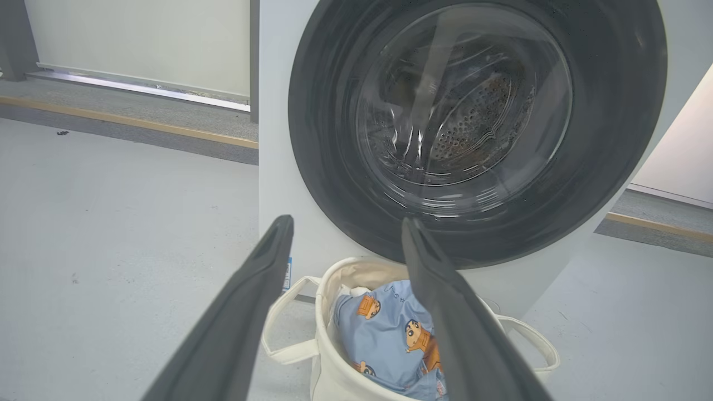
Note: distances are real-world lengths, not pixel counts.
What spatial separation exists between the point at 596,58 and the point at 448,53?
17.7 cm

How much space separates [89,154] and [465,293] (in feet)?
4.715

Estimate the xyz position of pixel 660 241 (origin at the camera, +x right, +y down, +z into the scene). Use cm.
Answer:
(142.9, 22.6, 121.5)

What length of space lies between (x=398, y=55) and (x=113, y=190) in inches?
39.30

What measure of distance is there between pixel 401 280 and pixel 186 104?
1363mm

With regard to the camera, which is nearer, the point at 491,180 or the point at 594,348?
the point at 491,180

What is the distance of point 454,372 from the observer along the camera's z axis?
6.4 cm

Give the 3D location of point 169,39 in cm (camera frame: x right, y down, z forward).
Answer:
(-84.4, -70.6, 122.8)

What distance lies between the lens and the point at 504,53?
0.372 metres

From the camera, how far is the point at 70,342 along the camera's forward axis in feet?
1.550

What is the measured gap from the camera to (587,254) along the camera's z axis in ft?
3.457

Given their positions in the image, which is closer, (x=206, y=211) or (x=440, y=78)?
(x=440, y=78)

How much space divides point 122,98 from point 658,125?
181.2 cm

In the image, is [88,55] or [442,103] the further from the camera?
[88,55]

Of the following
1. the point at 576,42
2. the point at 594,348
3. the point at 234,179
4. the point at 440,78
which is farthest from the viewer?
the point at 234,179

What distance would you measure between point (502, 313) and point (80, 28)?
201.2cm

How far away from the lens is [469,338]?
0.063m

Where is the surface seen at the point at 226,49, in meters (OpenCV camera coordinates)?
(-0.582, -0.657, 1.244)

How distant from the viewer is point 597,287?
897mm

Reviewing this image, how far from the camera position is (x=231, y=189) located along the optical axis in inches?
40.11

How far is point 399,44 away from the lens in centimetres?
37.6

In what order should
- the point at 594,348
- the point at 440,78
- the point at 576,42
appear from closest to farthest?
the point at 576,42 → the point at 440,78 → the point at 594,348

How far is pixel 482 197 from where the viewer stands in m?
0.479
